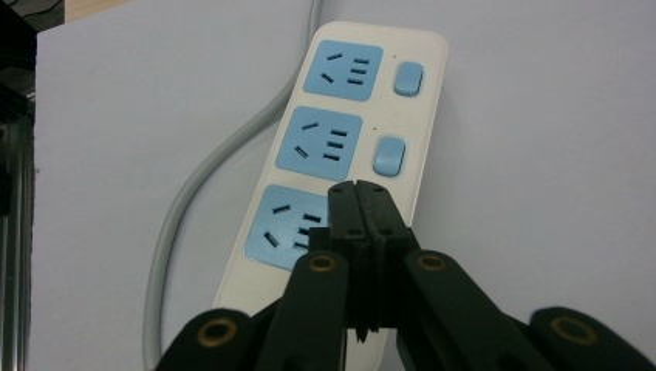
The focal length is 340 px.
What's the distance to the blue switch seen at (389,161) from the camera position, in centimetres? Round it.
roughly 15 centimetres
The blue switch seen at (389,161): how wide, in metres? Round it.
roughly 0.01 metres
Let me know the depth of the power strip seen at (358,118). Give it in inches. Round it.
roughly 6 inches
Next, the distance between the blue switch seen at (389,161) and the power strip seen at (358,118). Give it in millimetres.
roughly 27 millimetres
